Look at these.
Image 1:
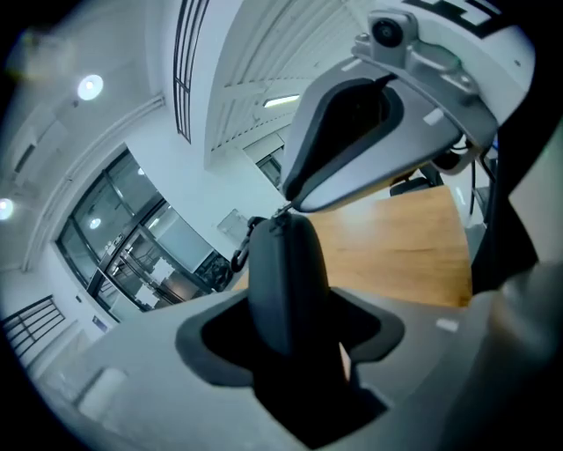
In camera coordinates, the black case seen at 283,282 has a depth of 8 centimeters.
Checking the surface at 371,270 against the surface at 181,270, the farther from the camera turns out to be the surface at 181,270.
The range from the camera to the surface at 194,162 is 252 centimeters.
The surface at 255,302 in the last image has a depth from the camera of 8 centimeters.
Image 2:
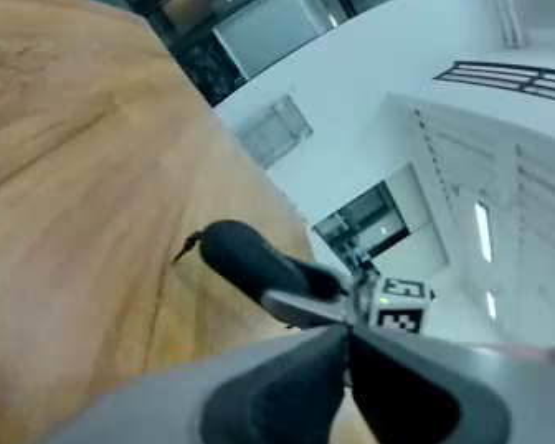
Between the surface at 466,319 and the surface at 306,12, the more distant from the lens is the surface at 466,319.
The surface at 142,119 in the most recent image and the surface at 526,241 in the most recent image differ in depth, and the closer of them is the surface at 142,119 in the most recent image.
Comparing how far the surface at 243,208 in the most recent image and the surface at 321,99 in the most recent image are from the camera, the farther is the surface at 321,99 in the most recent image.
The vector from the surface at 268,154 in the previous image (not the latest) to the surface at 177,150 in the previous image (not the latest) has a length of 247 centimeters.
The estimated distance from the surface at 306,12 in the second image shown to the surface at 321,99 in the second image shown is 123 centimeters.
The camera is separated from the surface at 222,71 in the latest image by 288 centimeters.
